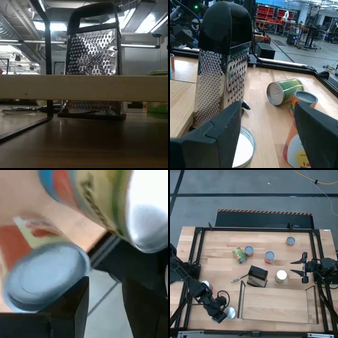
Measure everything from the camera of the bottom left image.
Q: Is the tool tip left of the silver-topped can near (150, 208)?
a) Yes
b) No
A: a
